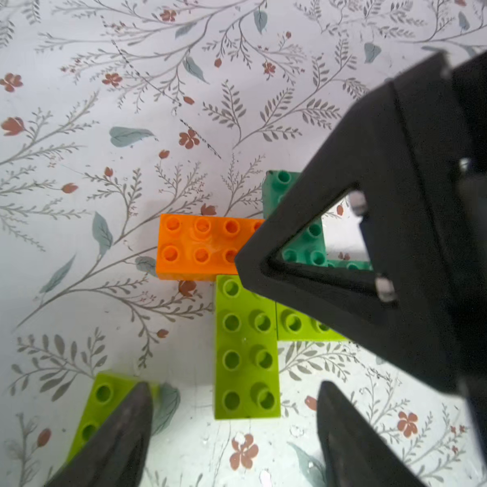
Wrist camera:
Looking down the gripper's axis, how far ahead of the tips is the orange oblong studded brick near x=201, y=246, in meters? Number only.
0.072
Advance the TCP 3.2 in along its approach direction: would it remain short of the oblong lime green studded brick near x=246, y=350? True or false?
false
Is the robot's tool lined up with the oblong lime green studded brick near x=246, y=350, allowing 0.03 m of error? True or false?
true
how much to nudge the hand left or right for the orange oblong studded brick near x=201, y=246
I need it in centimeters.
2.1 to the left
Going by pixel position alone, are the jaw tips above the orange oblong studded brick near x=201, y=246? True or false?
false
